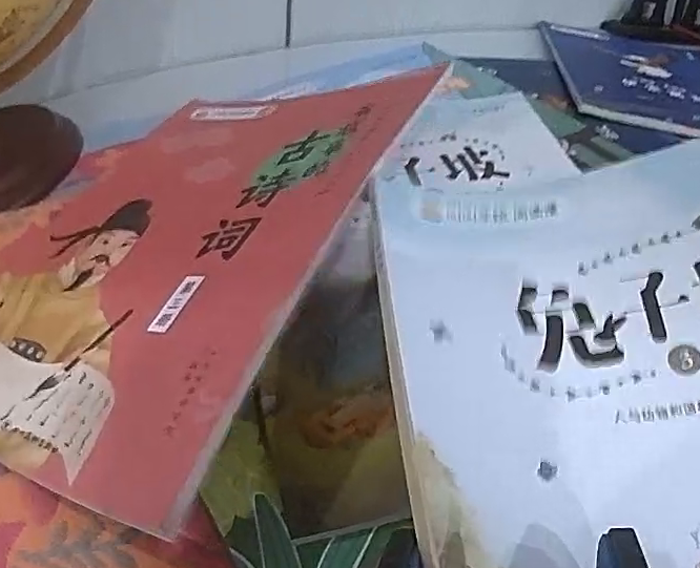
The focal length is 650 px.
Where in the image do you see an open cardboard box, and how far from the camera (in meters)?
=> not in frame
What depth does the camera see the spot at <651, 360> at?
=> 0.160 m
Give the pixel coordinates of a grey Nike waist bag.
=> not in view
